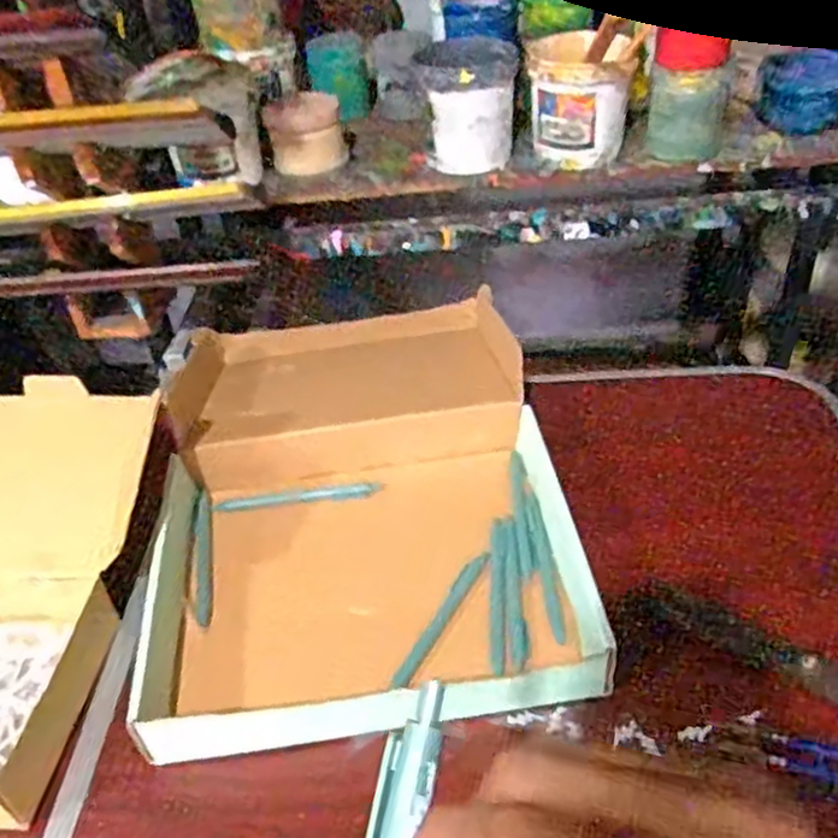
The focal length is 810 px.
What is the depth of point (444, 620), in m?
0.60
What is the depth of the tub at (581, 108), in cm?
95.6
